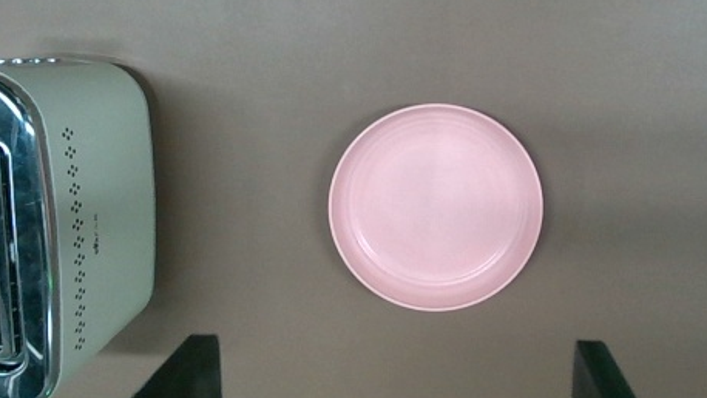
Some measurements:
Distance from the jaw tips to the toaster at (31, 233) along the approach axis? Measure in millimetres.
Roughly 234 mm ahead of the tips.
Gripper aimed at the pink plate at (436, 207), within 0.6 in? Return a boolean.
false
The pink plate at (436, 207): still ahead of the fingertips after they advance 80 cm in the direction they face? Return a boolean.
false
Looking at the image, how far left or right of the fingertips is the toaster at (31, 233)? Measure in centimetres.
It's 26.2 cm left.
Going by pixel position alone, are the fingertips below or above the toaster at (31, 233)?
The fingertips appear below the toaster at (31, 233) in the frame.
